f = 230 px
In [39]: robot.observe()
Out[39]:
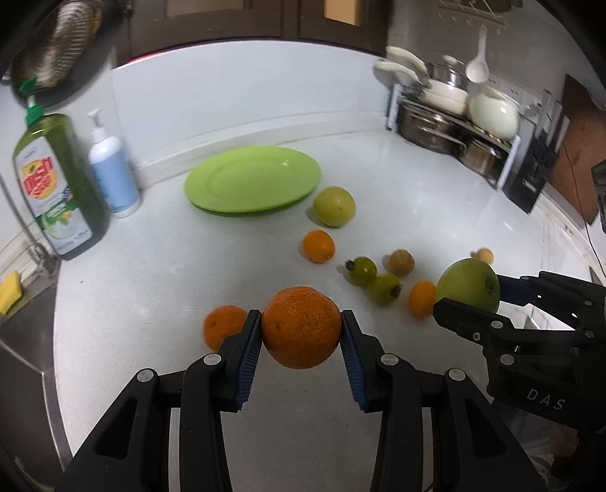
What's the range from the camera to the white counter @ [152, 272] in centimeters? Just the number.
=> 23.2
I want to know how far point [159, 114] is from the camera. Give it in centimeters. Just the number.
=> 29.9
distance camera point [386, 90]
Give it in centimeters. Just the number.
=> 55.0
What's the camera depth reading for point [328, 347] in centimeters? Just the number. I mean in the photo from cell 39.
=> 10.1
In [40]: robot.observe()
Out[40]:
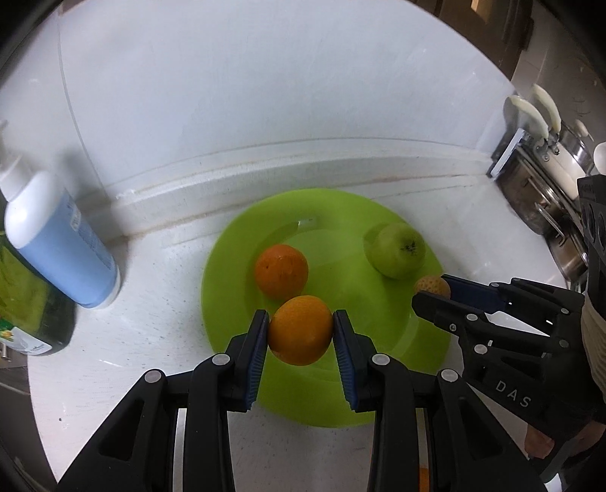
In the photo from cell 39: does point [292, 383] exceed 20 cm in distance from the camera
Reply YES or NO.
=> NO
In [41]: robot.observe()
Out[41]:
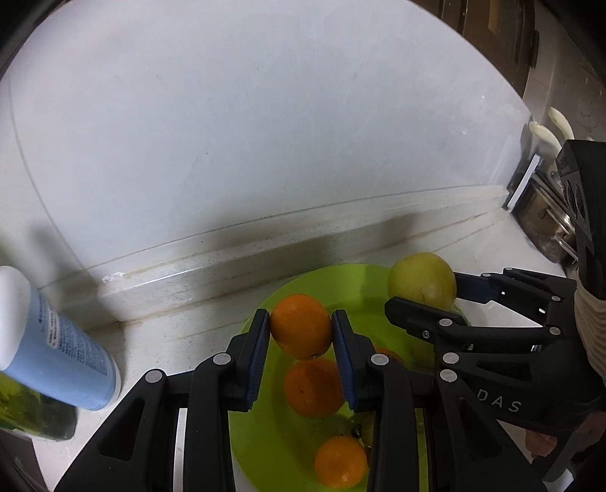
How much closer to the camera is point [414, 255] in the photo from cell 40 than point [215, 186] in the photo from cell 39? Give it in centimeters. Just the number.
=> 16.4
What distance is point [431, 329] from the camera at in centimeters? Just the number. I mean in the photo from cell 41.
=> 10.2
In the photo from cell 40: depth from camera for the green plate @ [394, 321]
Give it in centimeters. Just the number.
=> 18.5
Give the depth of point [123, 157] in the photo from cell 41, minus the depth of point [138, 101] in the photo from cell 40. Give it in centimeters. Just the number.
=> -2.4
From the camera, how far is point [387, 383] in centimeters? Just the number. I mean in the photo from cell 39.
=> 6.9
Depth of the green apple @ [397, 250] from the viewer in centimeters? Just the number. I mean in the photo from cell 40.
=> 17.6
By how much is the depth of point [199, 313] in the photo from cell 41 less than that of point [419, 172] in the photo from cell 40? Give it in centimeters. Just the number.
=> 13.4
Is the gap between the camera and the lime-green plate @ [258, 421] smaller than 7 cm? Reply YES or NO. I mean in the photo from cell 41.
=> NO
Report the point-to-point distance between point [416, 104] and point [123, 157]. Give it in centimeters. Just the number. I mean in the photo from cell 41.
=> 21.0
